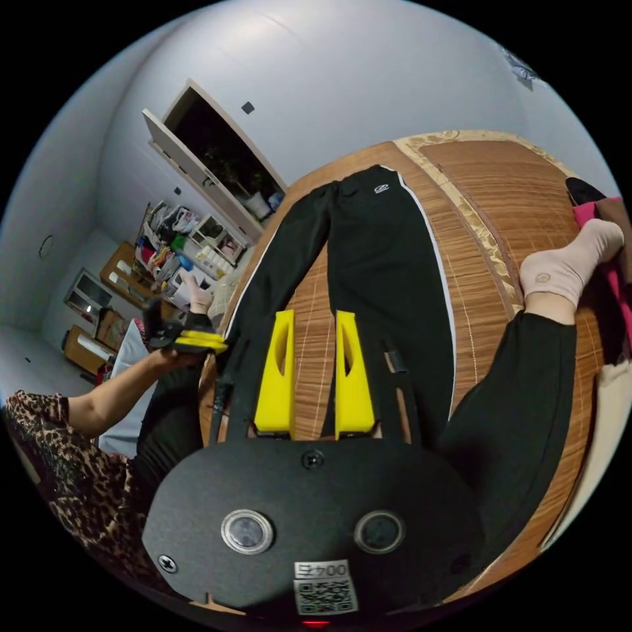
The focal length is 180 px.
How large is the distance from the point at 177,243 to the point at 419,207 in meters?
2.871

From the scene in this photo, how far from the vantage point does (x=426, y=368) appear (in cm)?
23.8

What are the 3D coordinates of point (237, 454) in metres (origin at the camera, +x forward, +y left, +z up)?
(0.045, 0.025, -0.042)

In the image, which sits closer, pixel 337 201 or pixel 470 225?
pixel 470 225

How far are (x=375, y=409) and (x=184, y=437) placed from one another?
1.911 feet

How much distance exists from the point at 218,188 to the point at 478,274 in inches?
76.04

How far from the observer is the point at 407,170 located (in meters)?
0.520

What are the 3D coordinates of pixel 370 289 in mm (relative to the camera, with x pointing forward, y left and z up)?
(354, -106, 58)

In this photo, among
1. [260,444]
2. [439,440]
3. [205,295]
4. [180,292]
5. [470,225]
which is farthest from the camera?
[180,292]

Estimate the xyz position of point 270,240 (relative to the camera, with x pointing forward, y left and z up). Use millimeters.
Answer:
(703, 192, 324)

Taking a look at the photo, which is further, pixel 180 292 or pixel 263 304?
pixel 180 292

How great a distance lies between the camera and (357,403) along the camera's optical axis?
0.221 feet

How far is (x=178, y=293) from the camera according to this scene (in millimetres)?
2064

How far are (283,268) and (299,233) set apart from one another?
148 millimetres

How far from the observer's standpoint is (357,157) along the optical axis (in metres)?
0.837

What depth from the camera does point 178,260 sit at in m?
2.069

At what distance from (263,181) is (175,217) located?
5.776ft

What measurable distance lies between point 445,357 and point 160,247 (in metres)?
3.193

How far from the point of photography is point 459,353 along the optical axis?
0.721ft

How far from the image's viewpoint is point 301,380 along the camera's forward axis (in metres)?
0.345

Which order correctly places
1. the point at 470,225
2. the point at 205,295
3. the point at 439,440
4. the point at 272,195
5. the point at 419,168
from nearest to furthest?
1. the point at 439,440
2. the point at 470,225
3. the point at 419,168
4. the point at 205,295
5. the point at 272,195

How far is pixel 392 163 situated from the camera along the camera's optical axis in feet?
1.971

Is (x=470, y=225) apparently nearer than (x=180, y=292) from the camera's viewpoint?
Yes
